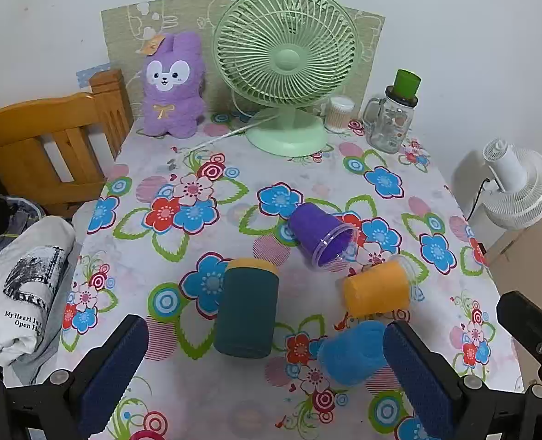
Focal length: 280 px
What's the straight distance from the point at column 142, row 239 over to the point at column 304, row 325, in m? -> 0.267 meters
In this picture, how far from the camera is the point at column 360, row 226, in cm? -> 45.3 centimeters
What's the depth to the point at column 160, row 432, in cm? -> 23.6 centimeters
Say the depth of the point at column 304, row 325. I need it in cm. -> 34.0 centimeters
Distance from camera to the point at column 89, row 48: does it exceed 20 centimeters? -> yes
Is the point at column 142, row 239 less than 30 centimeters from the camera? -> no
